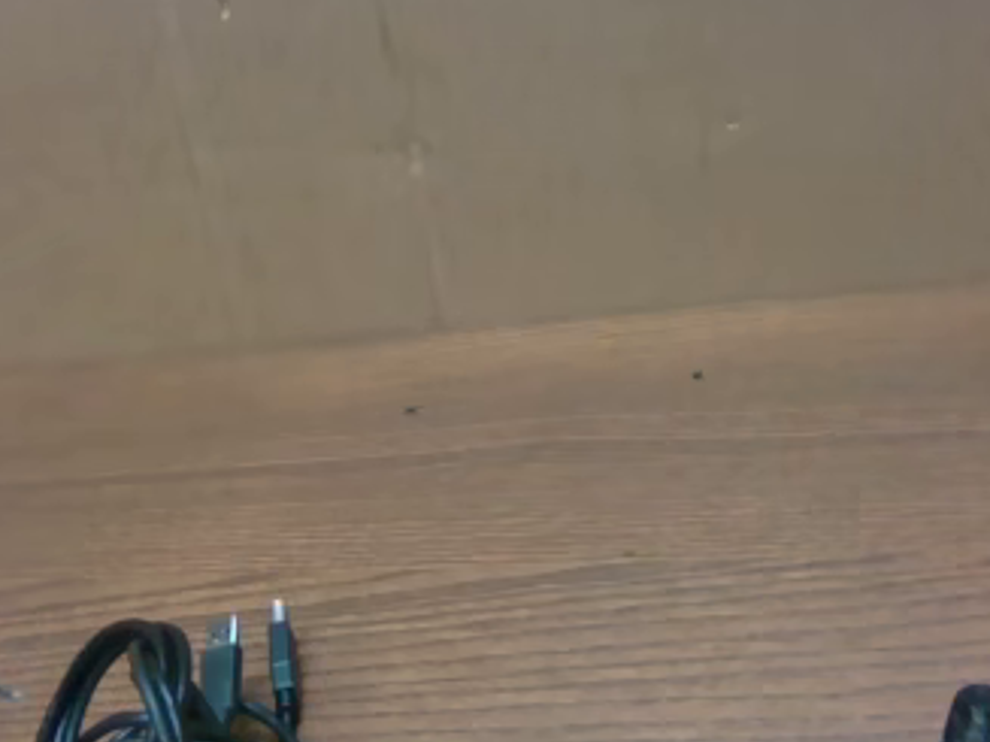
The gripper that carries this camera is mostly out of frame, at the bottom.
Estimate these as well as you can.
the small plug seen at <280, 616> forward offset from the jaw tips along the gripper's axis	24.1 cm
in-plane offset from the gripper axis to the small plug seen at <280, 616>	Left 7.5 cm / down 17.8 cm
